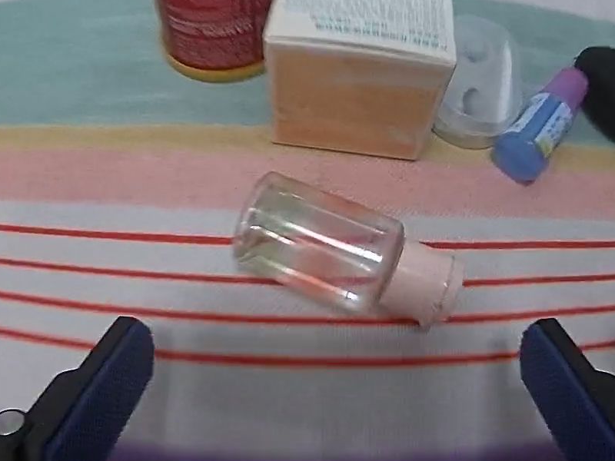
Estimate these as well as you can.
Q1. Longest visible extent of the bottle, in centimeters? Number only.
A1. 6.2

Q2. Before I do anything, I need to know how wide the bottle is. (Unit: centimeters) Number only.
A2. 2.9

Q3. Can you estimate how far the bottle located at [332, 253] is from the striped cloth located at [32, 165], in centimeters? Number only.
A3. 11.7

Q4. how far away is the striped cloth from the camera in this shot
(Unit: centimeters) Number only.
A4. 14.9

Q5. What depth does the camera see the bottle at, in centimeters? Number only.
A5. 12.3

